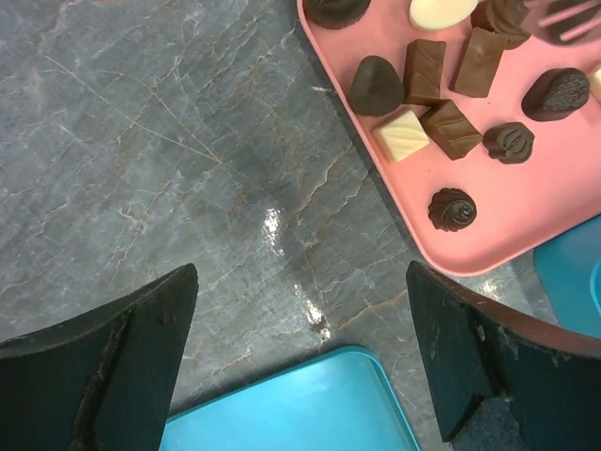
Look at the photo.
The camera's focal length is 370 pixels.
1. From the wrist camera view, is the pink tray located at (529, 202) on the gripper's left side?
nope
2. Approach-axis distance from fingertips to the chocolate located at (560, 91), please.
Approximately 11.7 centimeters.
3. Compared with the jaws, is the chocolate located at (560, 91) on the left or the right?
The chocolate located at (560, 91)? right.
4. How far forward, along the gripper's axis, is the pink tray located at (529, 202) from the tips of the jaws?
Something like 8.6 centimeters.
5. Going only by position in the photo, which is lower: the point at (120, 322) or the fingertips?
In the photo, the point at (120, 322) appears lower than the fingertips.
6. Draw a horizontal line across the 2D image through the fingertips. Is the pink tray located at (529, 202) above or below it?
In the 2D image, the pink tray located at (529, 202) is above the fingertips.
